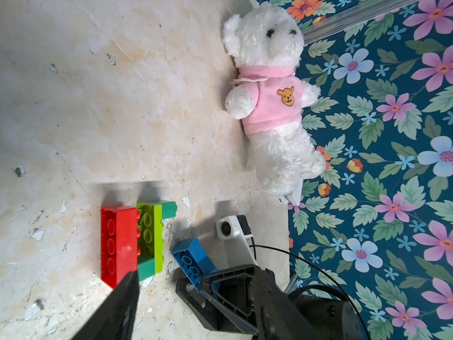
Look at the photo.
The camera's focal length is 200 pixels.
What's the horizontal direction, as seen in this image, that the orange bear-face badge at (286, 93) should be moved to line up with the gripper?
left
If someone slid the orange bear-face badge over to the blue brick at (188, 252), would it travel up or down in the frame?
down
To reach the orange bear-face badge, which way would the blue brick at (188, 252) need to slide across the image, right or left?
right
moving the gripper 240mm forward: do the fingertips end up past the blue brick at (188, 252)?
yes
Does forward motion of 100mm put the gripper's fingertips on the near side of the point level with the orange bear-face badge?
yes
